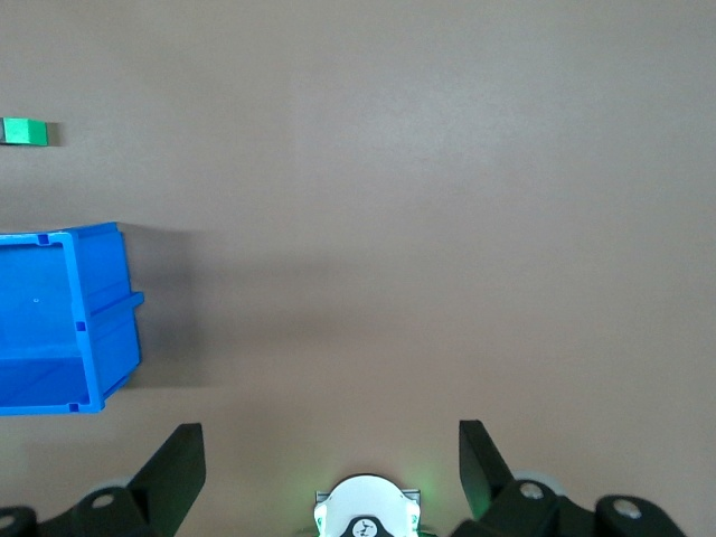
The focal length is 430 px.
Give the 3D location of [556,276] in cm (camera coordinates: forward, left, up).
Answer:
(69.4, -31.5, -1.1)

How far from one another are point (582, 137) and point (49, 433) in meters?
1.03

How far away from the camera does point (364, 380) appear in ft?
2.43

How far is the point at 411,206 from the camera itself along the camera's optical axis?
674 millimetres

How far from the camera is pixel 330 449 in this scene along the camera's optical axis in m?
0.77

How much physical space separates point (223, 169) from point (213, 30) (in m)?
0.20

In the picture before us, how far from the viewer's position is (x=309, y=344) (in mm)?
727

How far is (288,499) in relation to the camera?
79.6cm

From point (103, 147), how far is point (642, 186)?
83.2 centimetres

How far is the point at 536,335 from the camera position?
0.72 metres

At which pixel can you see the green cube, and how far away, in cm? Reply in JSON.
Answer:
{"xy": [22, 133], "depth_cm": 62.4}

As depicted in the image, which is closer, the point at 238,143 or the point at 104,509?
the point at 104,509

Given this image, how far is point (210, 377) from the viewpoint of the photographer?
2.443 ft

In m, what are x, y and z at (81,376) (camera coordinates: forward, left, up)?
(0.647, 0.422, -0.160)

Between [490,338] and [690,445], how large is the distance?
41.3 cm

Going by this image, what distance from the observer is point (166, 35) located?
0.62 meters

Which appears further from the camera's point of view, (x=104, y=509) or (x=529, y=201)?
(x=529, y=201)

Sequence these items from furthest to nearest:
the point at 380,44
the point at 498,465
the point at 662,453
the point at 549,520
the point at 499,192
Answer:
the point at 662,453, the point at 499,192, the point at 380,44, the point at 498,465, the point at 549,520
